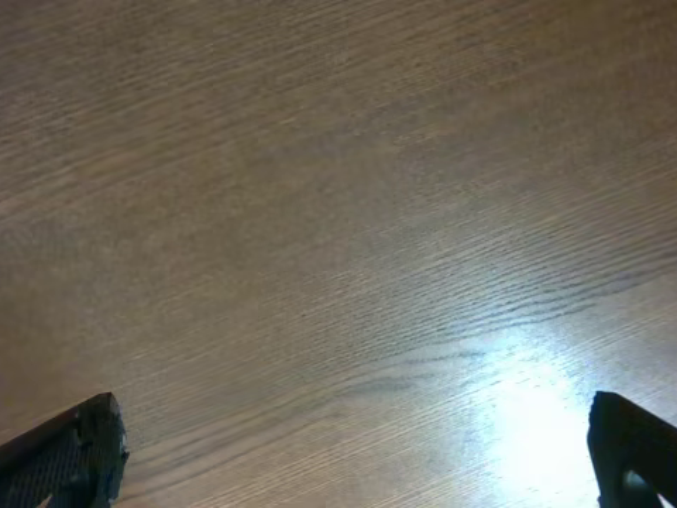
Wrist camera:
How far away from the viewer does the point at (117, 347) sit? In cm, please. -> Somewhere near 25.0 cm.
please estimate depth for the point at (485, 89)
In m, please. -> It's roughly 0.251 m from the lens.
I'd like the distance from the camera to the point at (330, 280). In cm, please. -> It's 25.9 cm away.
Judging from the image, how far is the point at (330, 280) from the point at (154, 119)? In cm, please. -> Looks like 12.5 cm.
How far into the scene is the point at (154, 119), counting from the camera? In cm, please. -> I'd say 23.2 cm.
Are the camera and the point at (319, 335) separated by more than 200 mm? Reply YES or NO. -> YES
